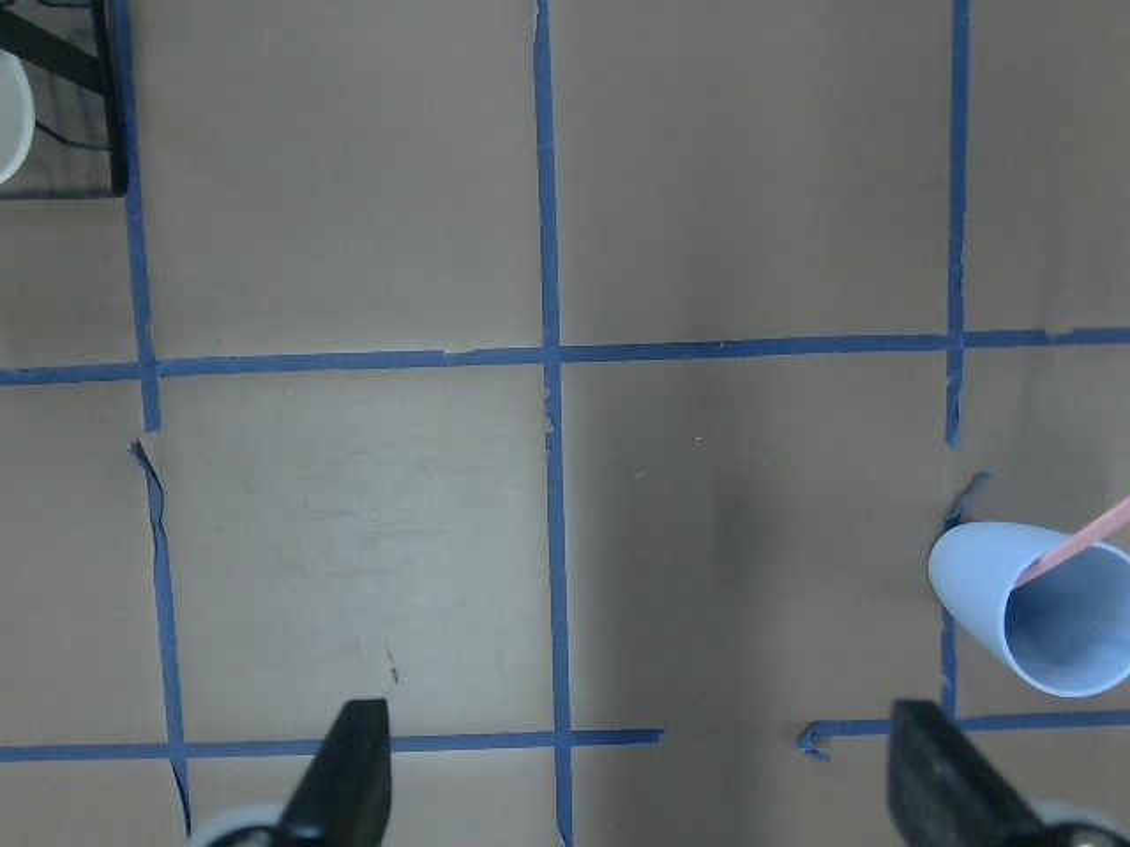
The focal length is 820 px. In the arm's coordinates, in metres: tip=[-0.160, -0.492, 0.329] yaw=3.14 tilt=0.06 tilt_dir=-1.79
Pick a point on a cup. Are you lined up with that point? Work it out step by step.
Cup: at (1056, 627)
Going straight down, the gripper lands at: (588, 494)
Error right in the image ≈ 0.256 m
Error up in the image ≈ -0.075 m
Image right, in the arm's axes = (cos(yaw), sin(yaw)) = (cos(3.14), sin(3.14)) = (-1.000, 0.002)
Image up, in the arm's axes = (-sin(yaw), cos(yaw)) = (-0.002, -1.000)
Move = error right * image right + error up * image up = 0.256 * (-1.000, 0.002) + (-0.075) * (-0.002, -1.000) = (-0.256, 0.076) m
Goal = tip + move = (-0.160, -0.492) + (-0.256, 0.076) = (-0.416, -0.416) m
Distance to move = sqrt((-0.256)^2 + 0.076^2) = 0.267 m
Lined up (within 0.02 m)? 0.267 >= 0.02, so no
